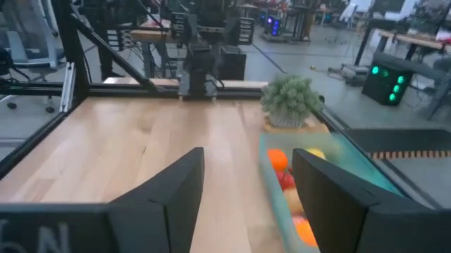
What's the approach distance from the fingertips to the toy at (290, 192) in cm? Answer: 22.6
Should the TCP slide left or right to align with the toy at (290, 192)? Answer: right
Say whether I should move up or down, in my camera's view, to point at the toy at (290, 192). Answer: down
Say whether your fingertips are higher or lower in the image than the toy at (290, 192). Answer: higher
